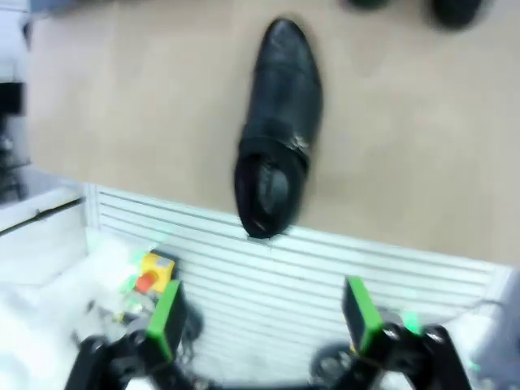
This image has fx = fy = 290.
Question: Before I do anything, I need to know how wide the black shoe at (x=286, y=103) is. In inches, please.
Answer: 3.1 in

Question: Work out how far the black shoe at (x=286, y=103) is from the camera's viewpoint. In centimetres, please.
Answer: 30.1 cm

